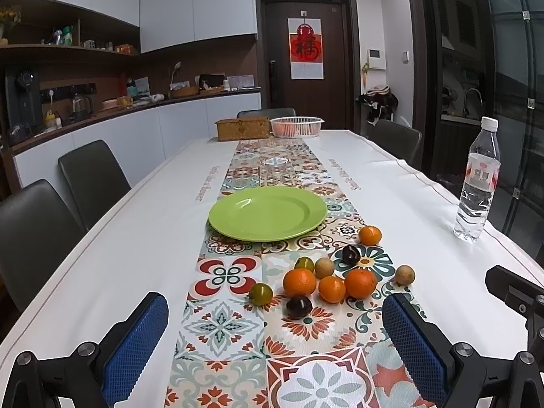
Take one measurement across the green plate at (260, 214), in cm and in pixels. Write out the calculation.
Physical span: about 21.5 cm
Edges: (208, 217), (327, 211)
Apparent span = sqrt((327 - 208)^2 + (217 - 211)^2) = 119 px
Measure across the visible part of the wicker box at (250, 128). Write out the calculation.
Physical span: about 24.9 cm
Edges: (217, 130), (269, 127)
Apparent span = sqrt((269 - 217)^2 + (130 - 127)^2) = 52 px
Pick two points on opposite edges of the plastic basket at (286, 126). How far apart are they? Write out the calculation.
Physical span: about 24.0 cm
Edges: (271, 128), (321, 126)
Apparent span = sqrt((321 - 271)^2 + (128 - 126)^2) = 50 px
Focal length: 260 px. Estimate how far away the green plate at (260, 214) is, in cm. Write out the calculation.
Distance = focal length * physical span / apparent span = 260 * 21.5 / 119 = 47.0 cm
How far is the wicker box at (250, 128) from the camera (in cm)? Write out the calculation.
Distance = focal length * physical span / apparent span = 260 * 24.9 / 52 = 124.5 cm
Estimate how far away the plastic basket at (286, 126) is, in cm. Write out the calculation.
Distance = focal length * physical span / apparent span = 260 * 24.0 / 50 = 124.8 cm
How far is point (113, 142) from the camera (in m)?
1.27
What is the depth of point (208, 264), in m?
0.38
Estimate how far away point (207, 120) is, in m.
2.03
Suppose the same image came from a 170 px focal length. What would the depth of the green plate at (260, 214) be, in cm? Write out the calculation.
Distance = focal length * physical span / apparent span = 170 * 21.5 / 119 = 30.7 cm
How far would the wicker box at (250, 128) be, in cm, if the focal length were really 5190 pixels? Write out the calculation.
Distance = focal length * physical span / apparent span = 5190 * 24.9 / 52 = 2485.2 cm
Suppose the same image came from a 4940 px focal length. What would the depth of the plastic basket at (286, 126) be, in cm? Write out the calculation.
Distance = focal length * physical span / apparent span = 4940 * 24.0 / 50 = 2371.2 cm
